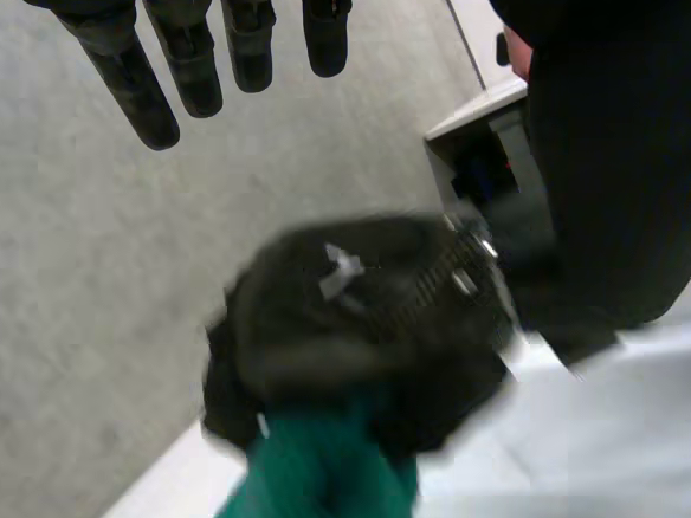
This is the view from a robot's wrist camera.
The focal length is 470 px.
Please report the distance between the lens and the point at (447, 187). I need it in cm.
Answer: That's 176.9 centimetres.
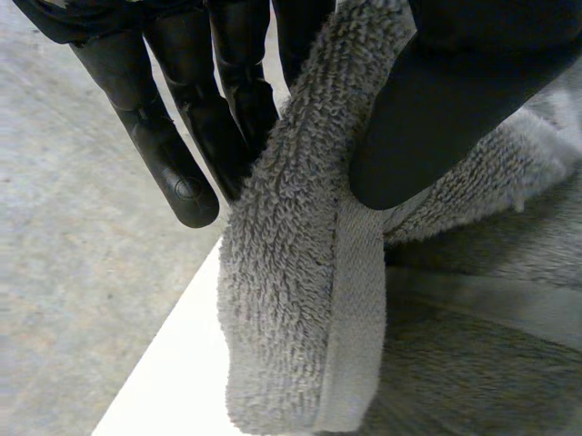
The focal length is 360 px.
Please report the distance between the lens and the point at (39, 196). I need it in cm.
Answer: That's 54.1 centimetres.
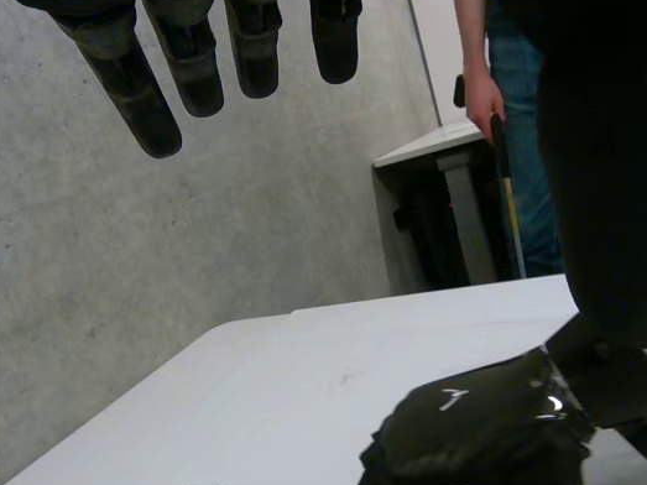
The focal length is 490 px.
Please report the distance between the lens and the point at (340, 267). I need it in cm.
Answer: That's 141.7 centimetres.
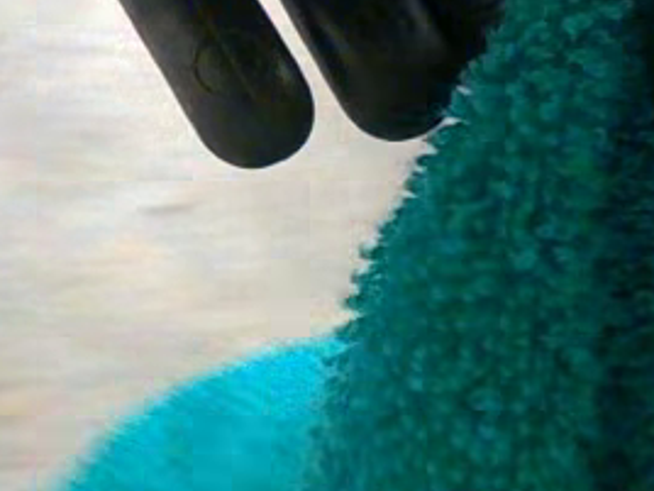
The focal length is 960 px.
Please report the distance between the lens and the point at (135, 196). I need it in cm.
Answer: That's 59.8 centimetres.
